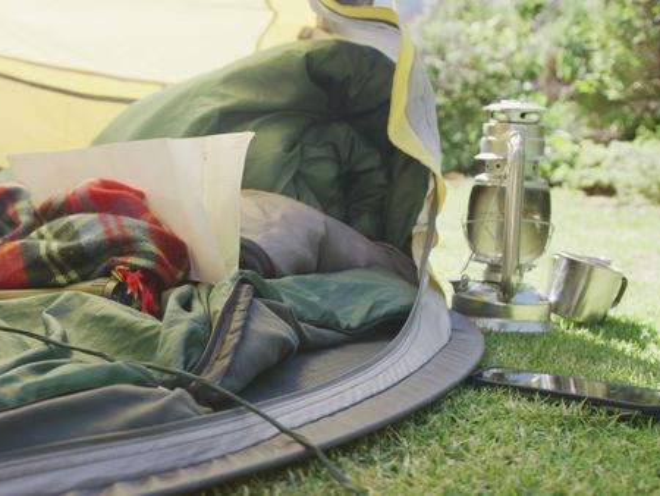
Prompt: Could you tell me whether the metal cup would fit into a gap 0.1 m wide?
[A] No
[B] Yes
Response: B

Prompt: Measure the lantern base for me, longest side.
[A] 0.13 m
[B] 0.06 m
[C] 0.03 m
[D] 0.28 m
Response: A

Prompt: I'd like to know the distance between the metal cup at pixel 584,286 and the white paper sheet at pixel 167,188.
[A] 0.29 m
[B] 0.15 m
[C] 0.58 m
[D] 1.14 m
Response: C

